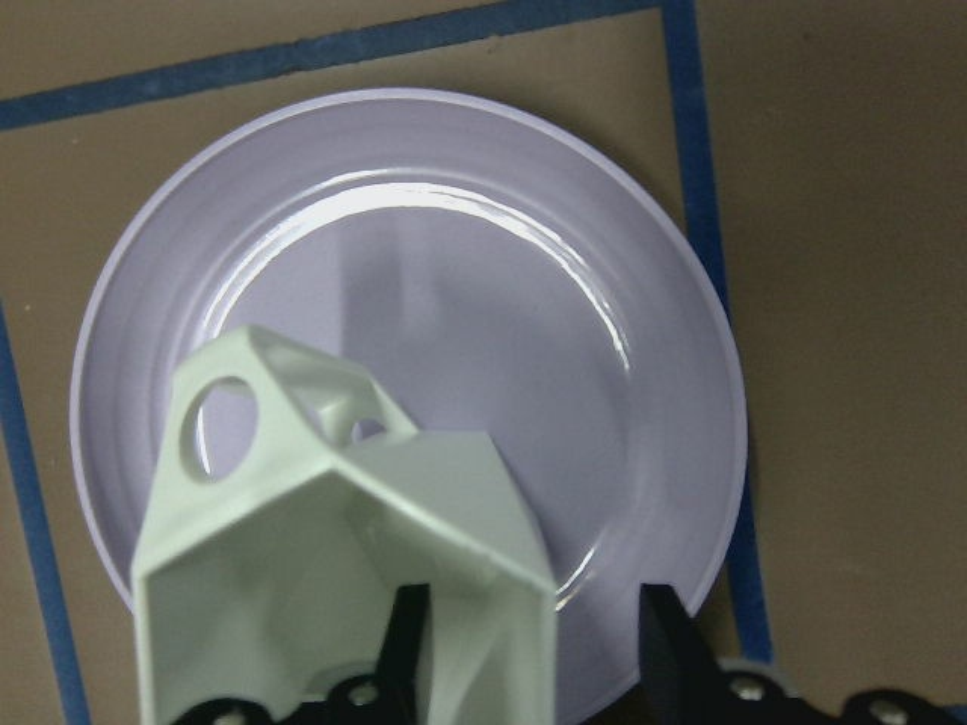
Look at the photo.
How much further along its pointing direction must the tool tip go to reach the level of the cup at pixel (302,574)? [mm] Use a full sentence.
Only counting the approach direction, the cup at pixel (302,574) is forward of the fingertip plane by 15 millimeters.
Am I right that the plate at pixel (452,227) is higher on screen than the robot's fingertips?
Yep.
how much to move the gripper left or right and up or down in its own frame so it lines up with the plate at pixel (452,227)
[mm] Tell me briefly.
You'd move 23 millimeters left and 94 millimeters up.
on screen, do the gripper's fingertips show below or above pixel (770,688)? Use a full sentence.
In the image, the gripper's fingertips are above pixel (770,688).
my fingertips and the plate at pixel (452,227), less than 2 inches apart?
nope
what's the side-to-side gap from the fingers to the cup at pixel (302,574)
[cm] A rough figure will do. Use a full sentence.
The left/right gap between the gripper fingers and the cup at pixel (302,574) measures 6 centimeters left.
